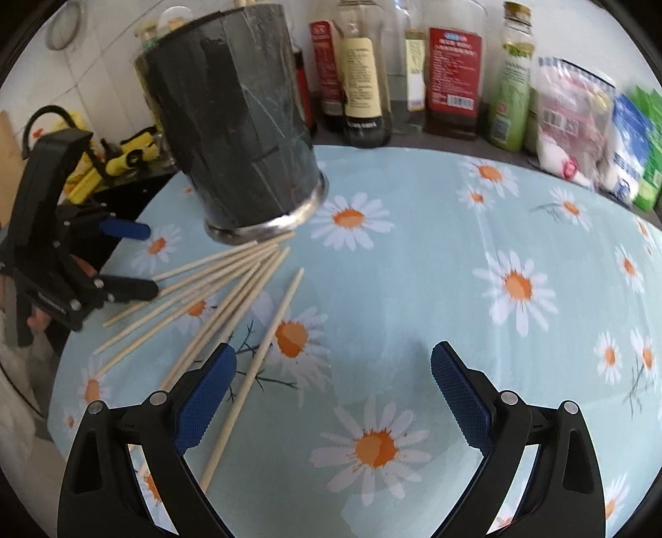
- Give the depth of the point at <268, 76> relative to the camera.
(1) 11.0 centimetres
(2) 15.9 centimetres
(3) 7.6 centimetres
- (1) 11.0 centimetres
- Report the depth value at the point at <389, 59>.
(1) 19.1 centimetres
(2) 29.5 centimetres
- (1) 19.1 centimetres
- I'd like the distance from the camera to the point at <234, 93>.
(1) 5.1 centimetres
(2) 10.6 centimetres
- (2) 10.6 centimetres
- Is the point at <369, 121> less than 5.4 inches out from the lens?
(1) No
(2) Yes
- (1) No
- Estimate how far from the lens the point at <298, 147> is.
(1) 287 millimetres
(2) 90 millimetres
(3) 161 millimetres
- (3) 161 millimetres
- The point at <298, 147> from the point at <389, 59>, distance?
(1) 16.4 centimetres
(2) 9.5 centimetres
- (1) 16.4 centimetres
